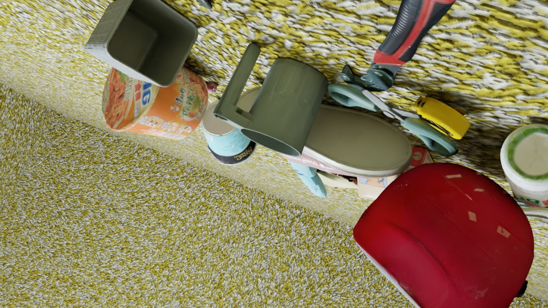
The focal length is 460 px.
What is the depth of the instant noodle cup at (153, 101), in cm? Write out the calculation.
Opposite edges: (102, 103), (207, 103)
Physical size across the line of sight ~ 17.3 cm
Size in pixels = 207 - 102 = 105 px
Distance from the camera = focal length * physical size / size in pixels = 460 * 17.3 / 105 = 75.8 cm
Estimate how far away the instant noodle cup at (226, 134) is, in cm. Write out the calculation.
Opposite edges: (205, 109), (249, 156)
Physical size across the line of sight ~ 13.1 cm
Size in pixels = sqrt((249 - 205)**2 + (156 - 109)**2) = 64 px
Distance from the camera = focal length * physical size / size in pixels = 460 * 13.1 / 64 = 94.2 cm
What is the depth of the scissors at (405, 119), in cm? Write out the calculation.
Opposite edges: (329, 84), (457, 149)
Physical size across the line of sight ~ 17.5 cm
Size in pixels = sqrt((457 - 329)**2 + (149 - 84)**2) = 144 px
Distance from the camera = focal length * physical size / size in pixels = 460 * 17.5 / 144 = 55.9 cm
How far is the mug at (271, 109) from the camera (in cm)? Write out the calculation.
Opposite edges: (228, 83), (315, 117)
Physical size across the line of sight ~ 11.7 cm
Size in pixels = sqrt((315 - 228)**2 + (117 - 83)**2) = 93 px
Distance from the camera = focal length * physical size / size in pixels = 460 * 11.7 / 93 = 57.9 cm
